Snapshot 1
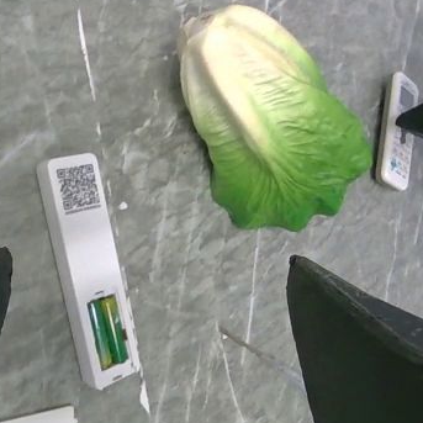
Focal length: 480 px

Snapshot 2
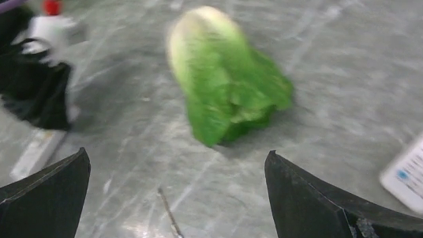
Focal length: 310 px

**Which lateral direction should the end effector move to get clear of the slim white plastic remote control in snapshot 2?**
Left.

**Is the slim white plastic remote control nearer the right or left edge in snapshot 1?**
Left.

